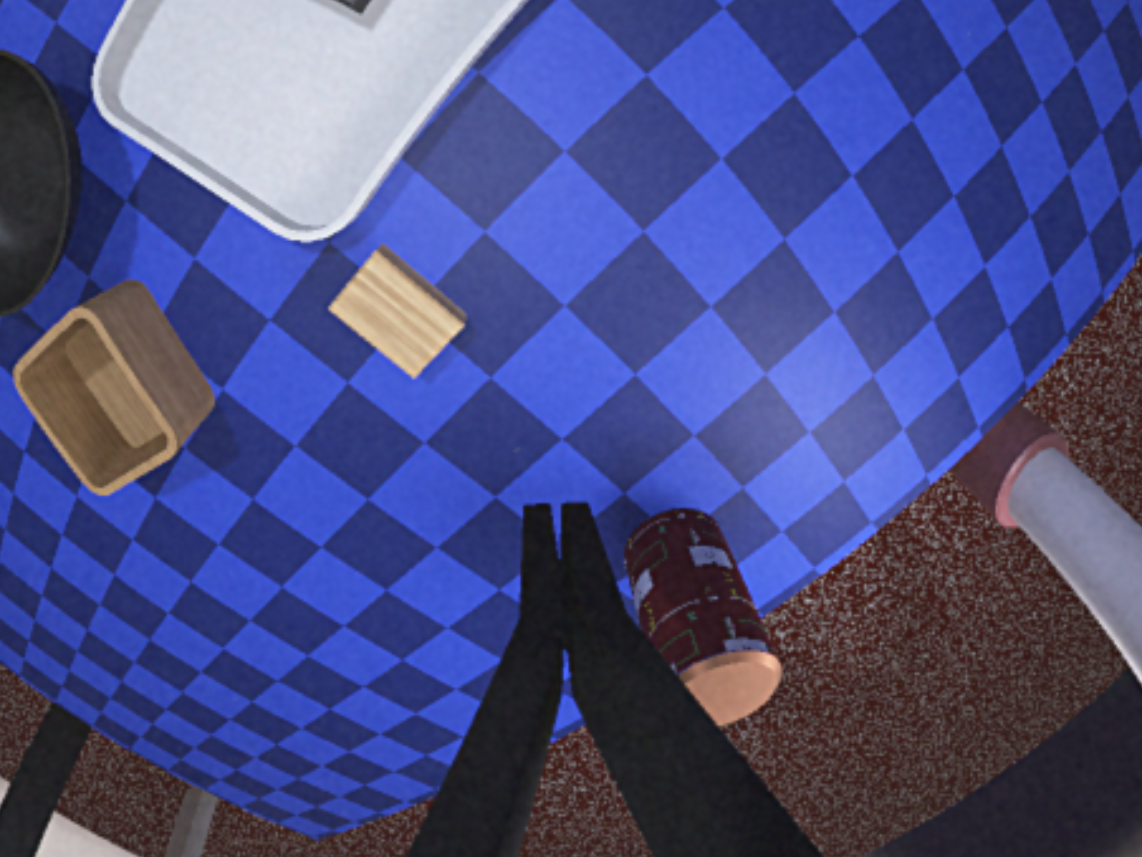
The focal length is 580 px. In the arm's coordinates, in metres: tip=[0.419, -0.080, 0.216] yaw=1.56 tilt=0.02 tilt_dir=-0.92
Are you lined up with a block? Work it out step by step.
Block: pixel (397, 312)
Spot straight below the gripper: (522, 290)
Error right in the picture: about -0.059 m
Error up in the picture: about -0.003 m
Picture right, in the arm's axes = (cos(yaw), sin(yaw)) = (cos(1.56), sin(1.56)) = (0.011, 1.000)
Picture up, in the arm's axes = (-sin(yaw), cos(yaw)) = (-1.000, 0.011)
Move = error right * picture right + error up * picture up = -0.059 * (0.011, 1.000) + (-0.003) * (-1.000, 0.011) = (0.002, -0.059) m
Goal = tip + move = (0.419, -0.080) + (0.002, -0.059) = (0.421, -0.139) m
Distance to move = sqrt(0.002^2 + (-0.059)^2) = 0.059 m
Lined up (within 0.02 m)? 0.059 >= 0.02, so no
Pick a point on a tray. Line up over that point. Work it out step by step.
Tray: pixel (102, 395)
Spot straight below the gripper: (522, 290)
Error right in the picture: about -0.262 m
Error up in the picture: about -0.044 m
Picture right, in the arm's axes = (cos(yaw), sin(yaw)) = (cos(1.56), sin(1.56)) = (0.011, 1.000)
Picture up, in the arm's axes = (-sin(yaw), cos(yaw)) = (-1.000, 0.011)
Move = error right * picture right + error up * picture up = -0.262 * (0.011, 1.000) + (-0.044) * (-1.000, 0.011) = (0.041, -0.262) m
Goal = tip + move = (0.419, -0.080) + (0.041, -0.262) = (0.460, -0.342) m
Distance to move = sqrt(0.041^2 + (-0.262)^2) = 0.265 m
Lined up to begin with (within 0.02 m)? 0.265 >= 0.02, so no
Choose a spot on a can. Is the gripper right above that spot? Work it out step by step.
Can: pixel (701, 613)
Spot straight below the gripper: (522, 290)
Error right in the picture: about 0.084 m
Error up in the picture: about -0.135 m
Picture right, in the arm's axes = (cos(yaw), sin(yaw)) = (cos(1.56), sin(1.56)) = (0.011, 1.000)
Picture up, in the arm's axes = (-sin(yaw), cos(yaw)) = (-1.000, 0.011)
Move = error right * picture right + error up * picture up = 0.084 * (0.011, 1.000) + (-0.135) * (-1.000, 0.011) = (0.136, 0.083) m
Goal = tip + move = (0.419, -0.080) + (0.136, 0.083) = (0.555, 0.003) m
Distance to move = sqrt(0.136^2 + 0.083^2) = 0.159 m
Lined up (within 0.02 m)? 0.159 >= 0.02, so no
